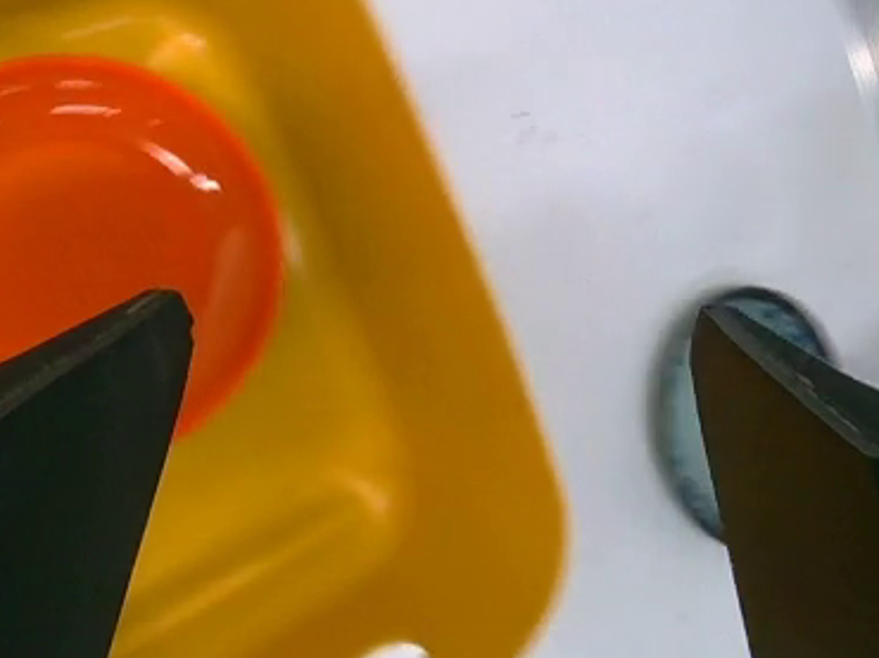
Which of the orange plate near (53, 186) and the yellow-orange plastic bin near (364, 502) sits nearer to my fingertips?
orange plate
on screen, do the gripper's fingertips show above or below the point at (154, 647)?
above
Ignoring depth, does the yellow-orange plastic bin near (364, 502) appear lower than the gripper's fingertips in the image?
yes
